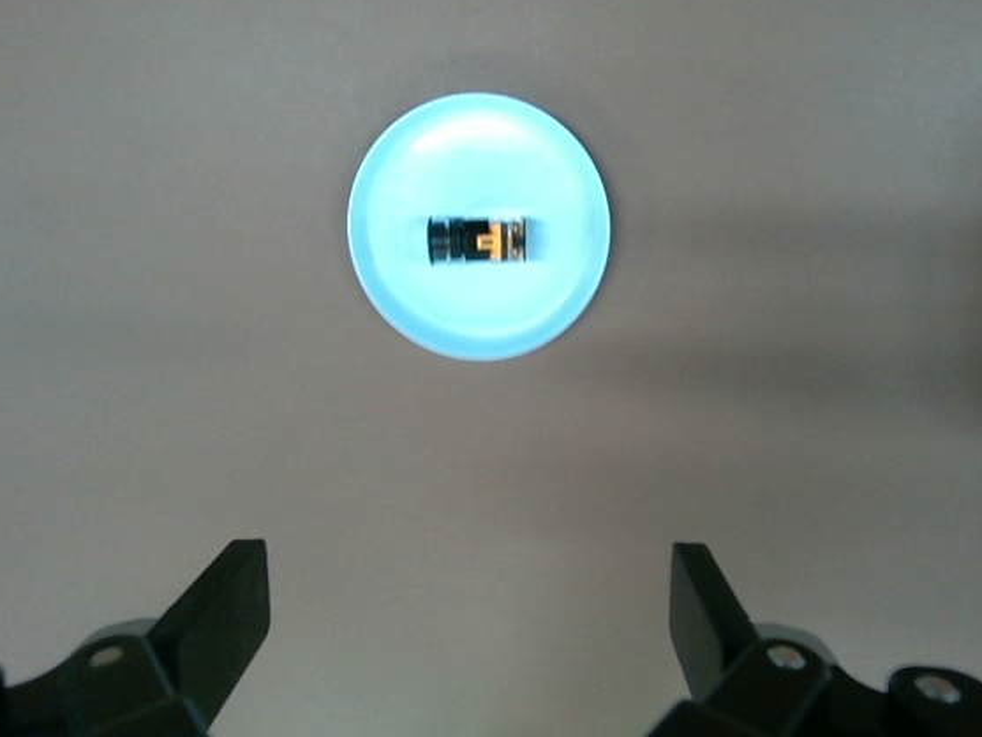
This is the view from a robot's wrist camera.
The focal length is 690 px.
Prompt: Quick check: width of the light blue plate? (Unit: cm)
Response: roughly 18.4cm

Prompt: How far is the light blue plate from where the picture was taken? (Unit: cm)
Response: roughly 47.6cm

